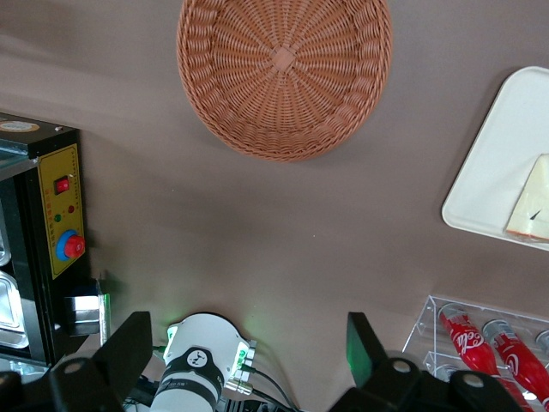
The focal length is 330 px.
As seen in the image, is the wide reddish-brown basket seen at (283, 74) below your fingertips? No.
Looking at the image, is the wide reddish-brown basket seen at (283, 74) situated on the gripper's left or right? My answer: right.
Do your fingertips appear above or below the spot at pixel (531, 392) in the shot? In the shot, the fingertips are above the spot at pixel (531, 392).
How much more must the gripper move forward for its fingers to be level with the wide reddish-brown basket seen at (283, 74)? 37.8 cm forward.
